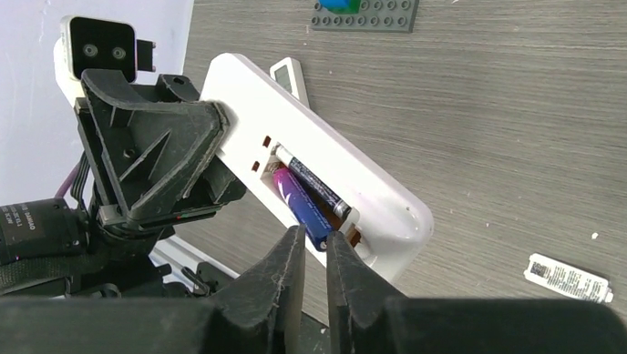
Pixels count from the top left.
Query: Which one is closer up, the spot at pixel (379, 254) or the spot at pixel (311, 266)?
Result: The spot at pixel (379, 254)
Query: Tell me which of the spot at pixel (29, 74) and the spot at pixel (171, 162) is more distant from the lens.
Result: The spot at pixel (29, 74)
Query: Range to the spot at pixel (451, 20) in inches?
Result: 14.8 in
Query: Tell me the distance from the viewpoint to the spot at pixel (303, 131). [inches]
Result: 6.5 in
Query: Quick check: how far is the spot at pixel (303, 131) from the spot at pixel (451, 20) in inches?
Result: 11.1 in
